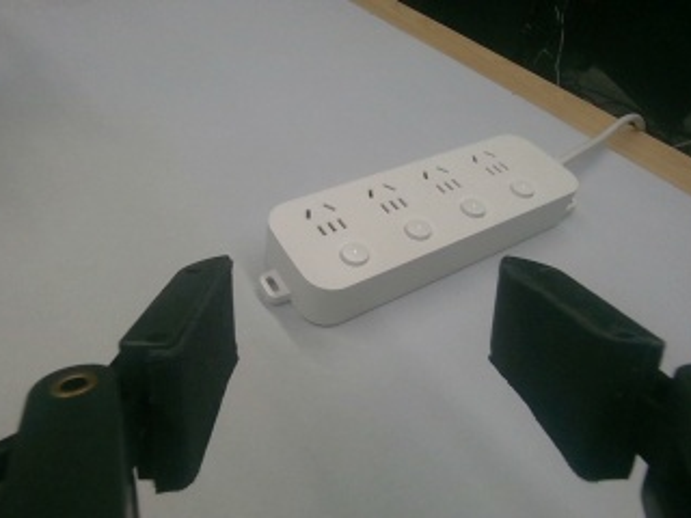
dist the power strip at pixel (422, 221) to the point at (616, 91)? Answer: approx. 167.6 cm
The point at (320, 357) — depth? Answer: approx. 23.5 cm
Which of the power strip at pixel (422, 221) and the point at (437, 80) is the camera farther from? Answer: the point at (437, 80)
The point at (545, 98) or the point at (577, 46), which one's closer? Answer: the point at (545, 98)
please estimate depth for the point at (616, 91) Answer: approx. 160.6 cm
Please verify whether the lens is less than 110 cm from the point at (543, 48). True or false? Answer: false
From this vantage point, how far off is the point at (20, 273)? Answer: approx. 24.0 cm
